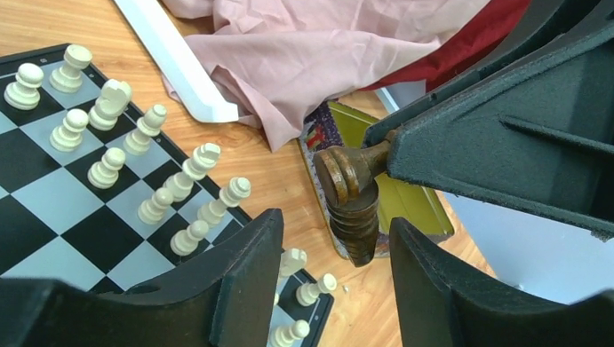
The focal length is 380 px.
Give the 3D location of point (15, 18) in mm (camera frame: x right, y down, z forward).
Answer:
(-207, -111, 288)

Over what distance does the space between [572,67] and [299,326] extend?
0.209 m

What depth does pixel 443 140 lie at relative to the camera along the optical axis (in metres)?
0.099

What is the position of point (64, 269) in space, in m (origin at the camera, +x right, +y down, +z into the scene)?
(-0.123, 0.049, 0.204)

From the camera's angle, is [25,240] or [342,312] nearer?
[25,240]

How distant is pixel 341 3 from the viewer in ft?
1.472

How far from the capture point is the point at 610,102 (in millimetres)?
110

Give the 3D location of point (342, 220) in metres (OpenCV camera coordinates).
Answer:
(0.011, 0.014, 0.112)

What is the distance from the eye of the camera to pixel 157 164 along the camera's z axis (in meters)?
0.277

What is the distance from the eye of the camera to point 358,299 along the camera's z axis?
0.365 meters

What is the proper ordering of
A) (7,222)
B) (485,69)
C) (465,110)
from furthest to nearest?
(7,222)
(485,69)
(465,110)

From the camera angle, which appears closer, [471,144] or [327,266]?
[471,144]

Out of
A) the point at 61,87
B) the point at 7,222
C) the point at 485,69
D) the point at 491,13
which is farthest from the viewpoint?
the point at 491,13

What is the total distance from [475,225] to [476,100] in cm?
67.9

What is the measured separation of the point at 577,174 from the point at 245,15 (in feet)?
1.188

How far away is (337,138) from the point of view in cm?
39.8

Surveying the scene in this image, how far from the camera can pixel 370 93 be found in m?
0.684

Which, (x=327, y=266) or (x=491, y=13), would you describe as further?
(x=491, y=13)

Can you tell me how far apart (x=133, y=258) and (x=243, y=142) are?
0.174 metres

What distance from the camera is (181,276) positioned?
8.4 centimetres

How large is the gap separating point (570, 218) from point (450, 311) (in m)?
0.064

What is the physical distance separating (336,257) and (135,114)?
21.7 cm

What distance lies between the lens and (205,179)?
300mm
